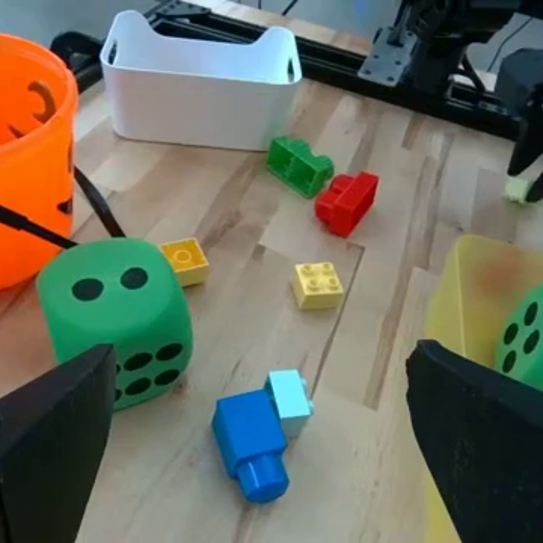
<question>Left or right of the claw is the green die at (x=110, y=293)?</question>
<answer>left</answer>
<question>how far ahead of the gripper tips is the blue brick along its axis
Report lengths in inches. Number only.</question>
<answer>5.2</answer>
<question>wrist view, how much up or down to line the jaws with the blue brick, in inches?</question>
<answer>down 5.1</answer>
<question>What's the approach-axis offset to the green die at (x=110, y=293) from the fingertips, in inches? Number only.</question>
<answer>6.3</answer>
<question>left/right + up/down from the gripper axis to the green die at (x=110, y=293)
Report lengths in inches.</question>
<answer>left 2.7, down 1.9</answer>
